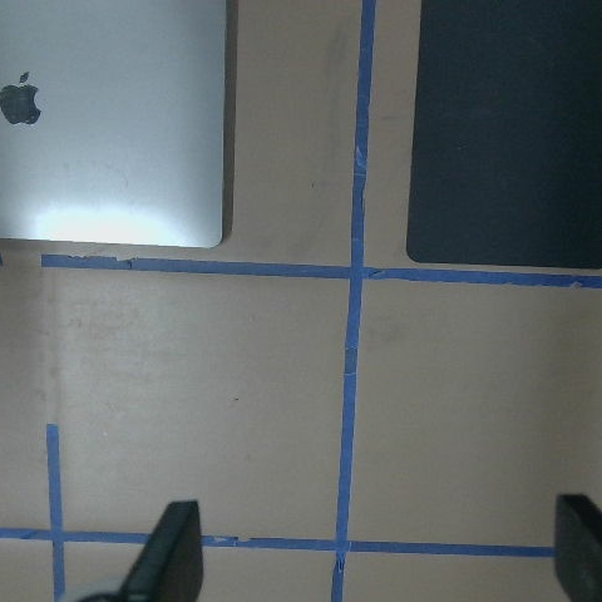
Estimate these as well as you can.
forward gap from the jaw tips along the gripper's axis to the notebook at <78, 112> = 29.4 centimetres
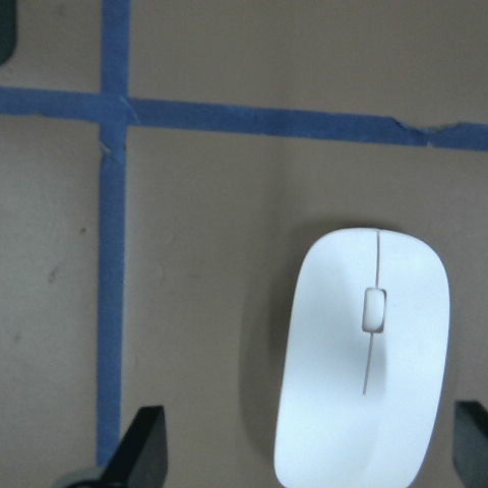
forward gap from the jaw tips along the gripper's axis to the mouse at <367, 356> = 1.6 centimetres
